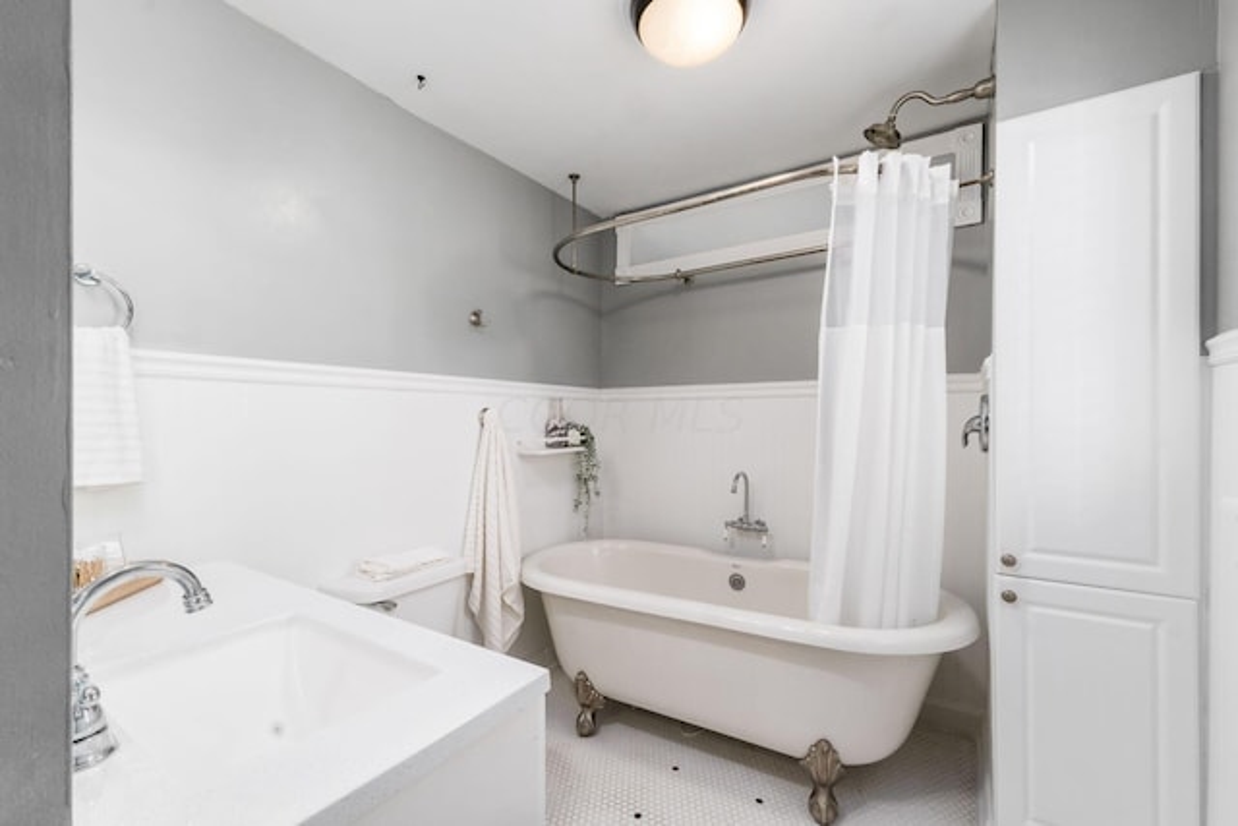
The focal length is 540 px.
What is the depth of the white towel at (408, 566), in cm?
188.2
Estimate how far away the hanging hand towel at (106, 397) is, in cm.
127.4
